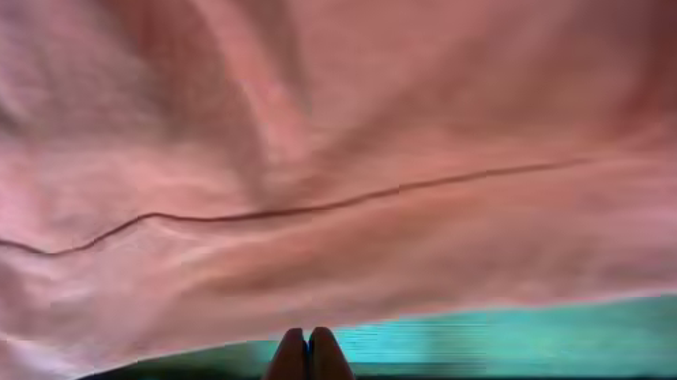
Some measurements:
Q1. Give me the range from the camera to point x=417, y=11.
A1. around 10.3 cm

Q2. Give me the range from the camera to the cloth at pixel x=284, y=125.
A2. around 12.0 cm

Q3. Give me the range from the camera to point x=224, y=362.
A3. around 20.1 cm

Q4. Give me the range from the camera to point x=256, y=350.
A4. around 19.6 cm

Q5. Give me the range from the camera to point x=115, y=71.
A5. around 10.3 cm

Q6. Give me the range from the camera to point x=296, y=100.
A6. around 11.5 cm

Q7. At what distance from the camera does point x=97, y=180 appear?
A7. around 12.4 cm

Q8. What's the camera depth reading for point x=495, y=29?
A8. around 10.9 cm

